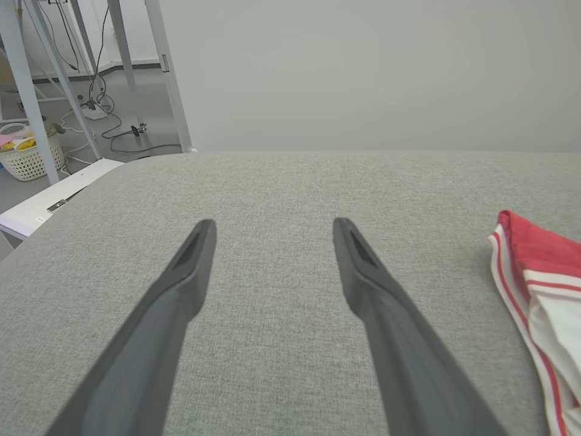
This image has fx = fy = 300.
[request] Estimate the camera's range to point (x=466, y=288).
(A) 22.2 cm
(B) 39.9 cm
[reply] (A)
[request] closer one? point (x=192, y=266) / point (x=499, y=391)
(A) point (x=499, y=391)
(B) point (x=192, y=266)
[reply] (B)
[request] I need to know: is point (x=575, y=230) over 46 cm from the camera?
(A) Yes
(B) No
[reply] (B)
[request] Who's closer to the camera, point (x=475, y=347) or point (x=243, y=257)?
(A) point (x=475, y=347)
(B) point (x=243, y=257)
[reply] (A)
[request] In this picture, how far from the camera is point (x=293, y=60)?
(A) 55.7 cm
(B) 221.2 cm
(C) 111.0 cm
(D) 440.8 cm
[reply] (A)
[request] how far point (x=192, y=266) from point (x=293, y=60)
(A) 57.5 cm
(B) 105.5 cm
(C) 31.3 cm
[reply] (A)
